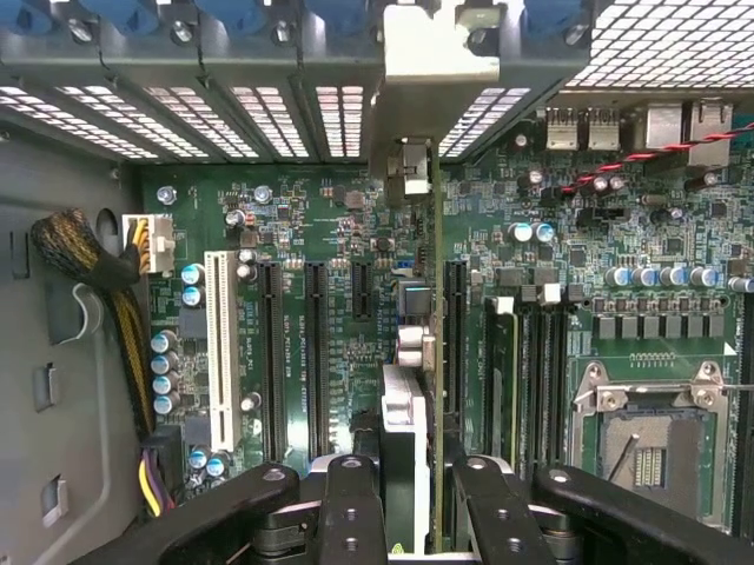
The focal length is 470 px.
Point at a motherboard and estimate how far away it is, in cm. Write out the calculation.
Position in the image: (593, 300)
Edges: (150, 301), (741, 339)
Size in pixels = √((741 - 150)² + (339 - 301)²) = 592 px
True size ≈ 27.5 cm
Distance from the camera = focal length × true size / size in pixels = 470 × 27.5 / 592 = 21.8 cm
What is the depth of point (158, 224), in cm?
18.6
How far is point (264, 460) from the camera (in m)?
0.209
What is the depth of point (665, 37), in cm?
12.9
